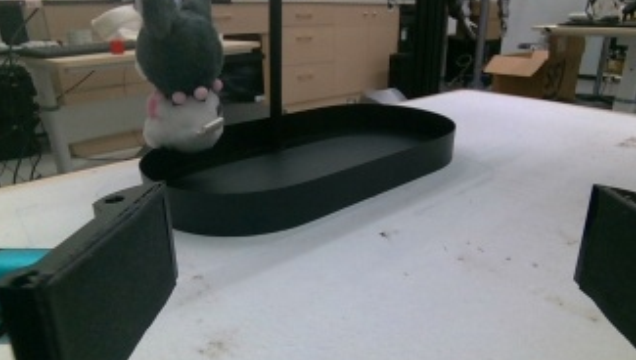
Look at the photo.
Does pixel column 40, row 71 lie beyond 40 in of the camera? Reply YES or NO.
YES
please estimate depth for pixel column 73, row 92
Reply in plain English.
Relative to the camera, pixel column 73, row 92 sits at a depth of 216.2 cm.
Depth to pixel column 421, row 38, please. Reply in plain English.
The camera sees pixel column 421, row 38 at a depth of 227.4 cm.
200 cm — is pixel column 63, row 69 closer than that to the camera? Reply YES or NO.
YES
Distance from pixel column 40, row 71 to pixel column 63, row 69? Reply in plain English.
Between pixel column 63, row 69 and pixel column 40, row 71, the distance is 39.2 cm.
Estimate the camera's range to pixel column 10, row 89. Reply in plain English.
From the viewpoint of this photo, pixel column 10, row 89 is 232.0 cm away.
